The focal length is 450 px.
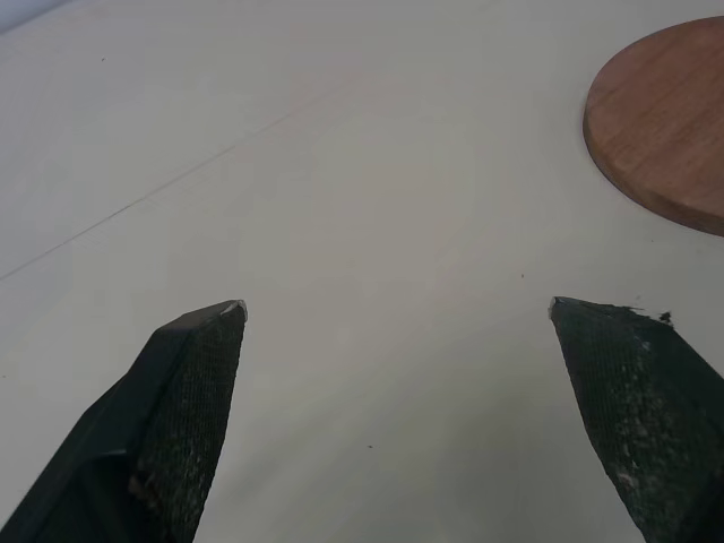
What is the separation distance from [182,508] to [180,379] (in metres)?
0.02

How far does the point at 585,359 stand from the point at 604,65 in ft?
0.63

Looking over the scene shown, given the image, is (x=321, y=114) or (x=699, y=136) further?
(x=321, y=114)

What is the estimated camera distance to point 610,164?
189 mm

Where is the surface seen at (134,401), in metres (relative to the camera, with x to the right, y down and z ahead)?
(-0.032, 0.018, 0.062)

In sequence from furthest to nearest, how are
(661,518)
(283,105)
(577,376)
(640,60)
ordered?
1. (283,105)
2. (640,60)
3. (577,376)
4. (661,518)

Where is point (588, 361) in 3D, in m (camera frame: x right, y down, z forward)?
(0.044, 0.017, 0.085)

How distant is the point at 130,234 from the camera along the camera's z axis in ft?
0.77

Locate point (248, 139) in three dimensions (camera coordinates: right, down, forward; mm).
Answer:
(-65, -77, 256)

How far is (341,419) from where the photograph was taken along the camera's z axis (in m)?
0.13

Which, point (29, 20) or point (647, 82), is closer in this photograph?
point (647, 82)

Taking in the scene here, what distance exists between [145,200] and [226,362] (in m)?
0.19

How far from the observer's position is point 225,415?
3.48 inches

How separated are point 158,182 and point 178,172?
1.2 cm

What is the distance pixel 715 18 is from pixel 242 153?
0.830 feet

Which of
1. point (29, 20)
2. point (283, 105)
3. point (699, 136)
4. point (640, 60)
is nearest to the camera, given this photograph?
point (699, 136)

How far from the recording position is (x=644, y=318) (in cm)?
7.7

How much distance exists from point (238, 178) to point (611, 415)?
21.0cm

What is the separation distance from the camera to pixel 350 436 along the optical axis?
12.3 cm

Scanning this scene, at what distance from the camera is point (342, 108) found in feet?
0.83

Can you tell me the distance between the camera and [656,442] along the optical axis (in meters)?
0.07

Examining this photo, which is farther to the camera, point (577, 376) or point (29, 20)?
point (29, 20)

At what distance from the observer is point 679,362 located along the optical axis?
0.07m
